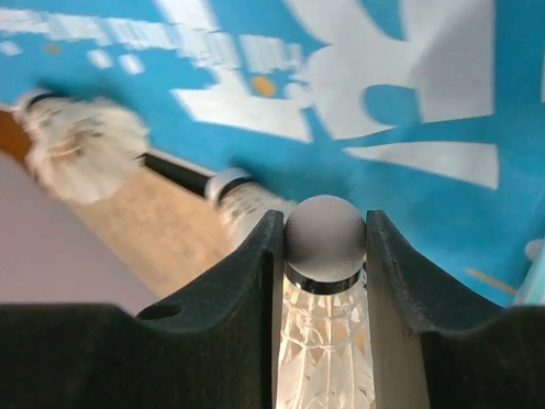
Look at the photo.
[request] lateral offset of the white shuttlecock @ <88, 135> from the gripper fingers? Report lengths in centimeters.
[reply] Around 14.5 centimeters to the left.
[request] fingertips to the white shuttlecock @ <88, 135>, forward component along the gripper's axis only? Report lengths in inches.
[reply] Roughly 4.5 inches.
